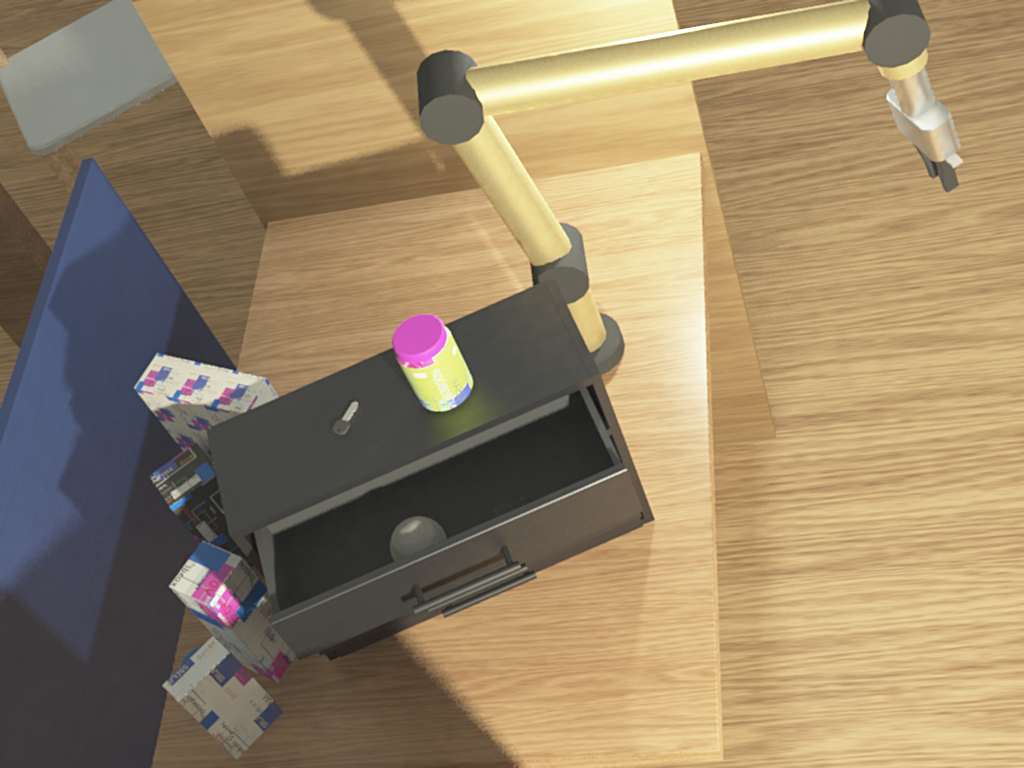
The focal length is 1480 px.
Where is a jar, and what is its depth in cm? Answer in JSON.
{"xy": [432, 362], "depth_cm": 167.3}
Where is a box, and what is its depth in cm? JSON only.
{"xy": [233, 609], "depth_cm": 184.3}
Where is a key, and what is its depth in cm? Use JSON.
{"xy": [344, 422], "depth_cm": 177.1}
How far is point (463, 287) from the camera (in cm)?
231.0
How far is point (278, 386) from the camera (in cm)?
229.0
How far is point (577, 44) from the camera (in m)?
2.188
